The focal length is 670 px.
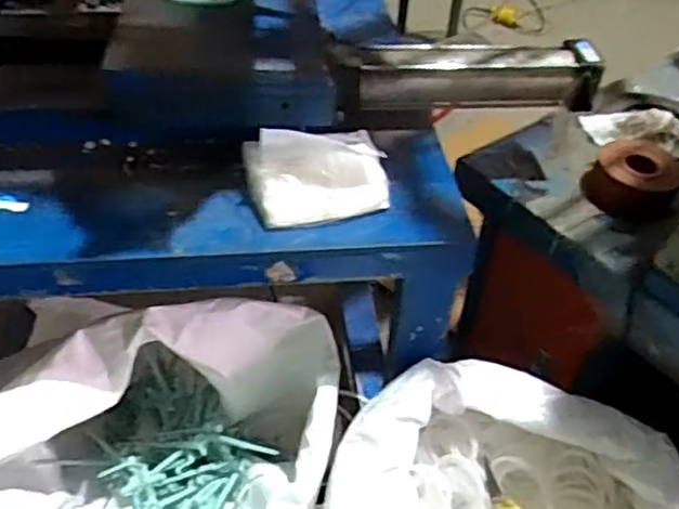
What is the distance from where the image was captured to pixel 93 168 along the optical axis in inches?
26.07

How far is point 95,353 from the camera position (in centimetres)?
70.5

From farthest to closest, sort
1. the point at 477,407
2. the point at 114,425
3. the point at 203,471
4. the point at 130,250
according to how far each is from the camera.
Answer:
the point at 114,425 → the point at 203,471 → the point at 477,407 → the point at 130,250

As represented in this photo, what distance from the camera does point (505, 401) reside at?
2.350ft

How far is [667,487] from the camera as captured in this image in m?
0.623

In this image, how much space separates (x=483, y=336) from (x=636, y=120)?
0.431m

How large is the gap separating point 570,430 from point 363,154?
0.373 m

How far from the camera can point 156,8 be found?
0.673 m

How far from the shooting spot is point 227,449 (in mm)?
821

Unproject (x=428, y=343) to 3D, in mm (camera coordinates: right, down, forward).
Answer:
(97, 98, 732)

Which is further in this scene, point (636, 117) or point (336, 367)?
point (636, 117)

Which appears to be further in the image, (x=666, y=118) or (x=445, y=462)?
(x=666, y=118)

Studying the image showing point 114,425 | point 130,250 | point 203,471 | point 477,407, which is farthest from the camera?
point 114,425

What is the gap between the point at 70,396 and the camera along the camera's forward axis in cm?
69.2

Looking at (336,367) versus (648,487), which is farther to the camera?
(336,367)

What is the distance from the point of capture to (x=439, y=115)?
808mm

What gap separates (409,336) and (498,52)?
0.319 meters

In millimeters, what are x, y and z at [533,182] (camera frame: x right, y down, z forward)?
(237, -88, 815)

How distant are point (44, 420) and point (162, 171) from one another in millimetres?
275

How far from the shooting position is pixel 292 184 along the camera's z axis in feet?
1.988

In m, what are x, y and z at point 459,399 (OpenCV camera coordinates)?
(0.128, 0.154, 0.712)

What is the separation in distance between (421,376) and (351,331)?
0.455 meters

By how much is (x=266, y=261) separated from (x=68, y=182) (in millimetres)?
213
